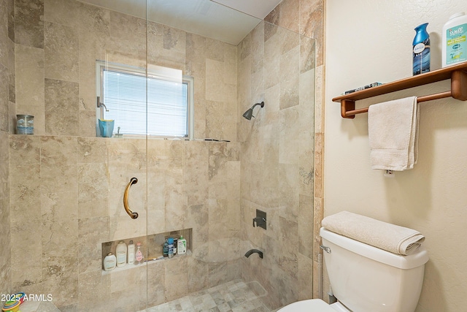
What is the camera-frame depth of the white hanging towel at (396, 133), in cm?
86.0
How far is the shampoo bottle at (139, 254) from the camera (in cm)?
173.0
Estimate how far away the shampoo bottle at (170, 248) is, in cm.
135.7
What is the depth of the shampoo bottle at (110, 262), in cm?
165.1
